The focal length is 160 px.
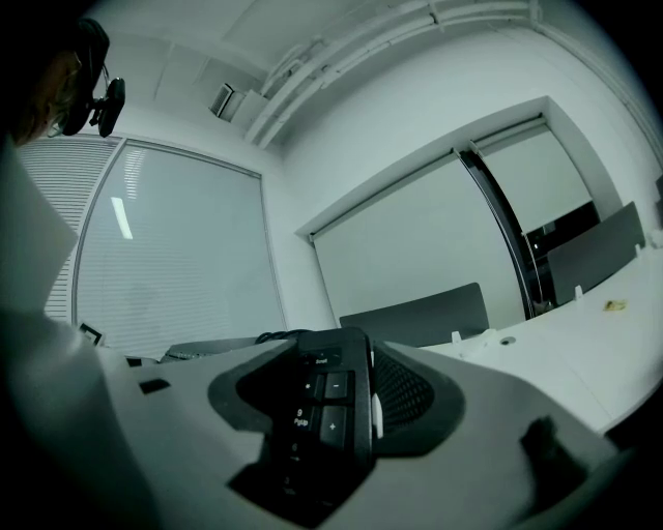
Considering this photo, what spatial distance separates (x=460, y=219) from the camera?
48.3 cm

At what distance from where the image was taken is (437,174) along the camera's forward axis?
1.526 ft

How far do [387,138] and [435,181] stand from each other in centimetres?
23.8

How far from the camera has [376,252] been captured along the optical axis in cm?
58.2

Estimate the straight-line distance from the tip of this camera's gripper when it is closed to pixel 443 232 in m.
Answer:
0.605

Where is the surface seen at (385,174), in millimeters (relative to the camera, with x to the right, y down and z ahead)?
(193, -325, 508)

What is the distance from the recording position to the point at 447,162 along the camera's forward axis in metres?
0.447

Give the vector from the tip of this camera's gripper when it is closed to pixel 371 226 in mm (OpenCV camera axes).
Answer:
(151, -194, 459)

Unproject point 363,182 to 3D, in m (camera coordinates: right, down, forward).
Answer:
(0.111, -0.296, 0.527)

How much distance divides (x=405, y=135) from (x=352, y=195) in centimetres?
30.8

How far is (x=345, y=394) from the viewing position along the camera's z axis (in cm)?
8.1

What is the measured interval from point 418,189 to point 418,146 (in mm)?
167

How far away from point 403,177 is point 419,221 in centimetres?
17.4

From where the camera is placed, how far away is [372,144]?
0.498 metres

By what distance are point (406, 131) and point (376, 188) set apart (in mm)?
252

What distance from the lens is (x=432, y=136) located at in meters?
0.426

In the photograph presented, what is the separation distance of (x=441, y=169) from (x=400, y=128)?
0.215 metres

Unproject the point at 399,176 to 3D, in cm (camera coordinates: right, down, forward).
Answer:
(24.6, -32.3, 51.0)

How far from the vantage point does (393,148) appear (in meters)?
0.474

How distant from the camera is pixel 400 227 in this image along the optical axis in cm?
54.2
